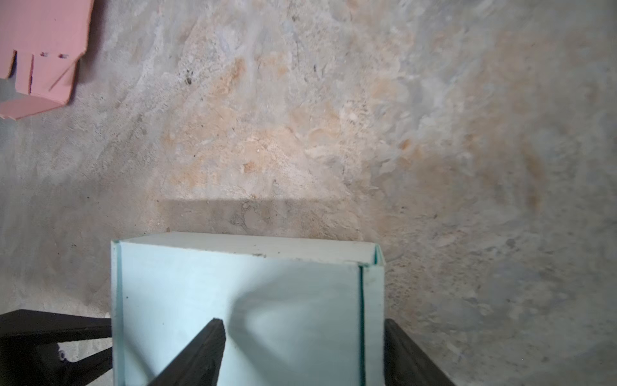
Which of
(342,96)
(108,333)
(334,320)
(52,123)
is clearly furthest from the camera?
(52,123)

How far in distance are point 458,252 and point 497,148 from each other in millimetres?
46

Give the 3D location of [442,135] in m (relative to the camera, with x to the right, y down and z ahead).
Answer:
(0.069, -0.032, 0.103)

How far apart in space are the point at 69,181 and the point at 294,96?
26.6cm

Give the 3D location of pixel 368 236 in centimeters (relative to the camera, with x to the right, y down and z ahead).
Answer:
(3.8, 1.5, 11.6)

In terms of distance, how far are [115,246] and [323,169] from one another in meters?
0.13

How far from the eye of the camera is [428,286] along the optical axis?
0.345 feet

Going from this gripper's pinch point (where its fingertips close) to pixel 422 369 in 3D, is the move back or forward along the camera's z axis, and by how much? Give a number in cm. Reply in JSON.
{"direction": "back", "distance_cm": 2.9}

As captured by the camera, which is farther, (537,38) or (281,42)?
(281,42)

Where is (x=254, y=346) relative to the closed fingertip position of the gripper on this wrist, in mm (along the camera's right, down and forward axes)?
(-17, 6, 0)

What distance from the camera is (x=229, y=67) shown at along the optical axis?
150 millimetres

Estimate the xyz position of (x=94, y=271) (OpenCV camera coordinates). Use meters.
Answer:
(-0.202, 0.058, 0.217)

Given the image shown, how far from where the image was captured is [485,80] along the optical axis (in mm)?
96

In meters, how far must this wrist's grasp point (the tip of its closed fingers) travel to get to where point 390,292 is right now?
0.05

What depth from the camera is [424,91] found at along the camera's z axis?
0.10 metres

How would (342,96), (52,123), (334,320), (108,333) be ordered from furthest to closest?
1. (52,123)
2. (108,333)
3. (342,96)
4. (334,320)

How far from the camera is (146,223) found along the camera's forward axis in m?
0.18

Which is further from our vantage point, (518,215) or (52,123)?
(52,123)

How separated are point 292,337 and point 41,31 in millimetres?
406

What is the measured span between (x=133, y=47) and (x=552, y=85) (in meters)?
0.28

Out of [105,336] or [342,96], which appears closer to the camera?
[342,96]

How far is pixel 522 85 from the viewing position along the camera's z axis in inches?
3.61

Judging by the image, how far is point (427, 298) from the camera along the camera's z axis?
4.15 inches

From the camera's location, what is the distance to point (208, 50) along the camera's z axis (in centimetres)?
15.7

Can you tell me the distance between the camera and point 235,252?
0.333ft

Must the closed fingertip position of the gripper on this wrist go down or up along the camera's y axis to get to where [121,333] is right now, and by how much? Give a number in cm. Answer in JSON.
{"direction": "down", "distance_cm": 2.1}

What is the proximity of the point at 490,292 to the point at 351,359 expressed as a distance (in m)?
0.07
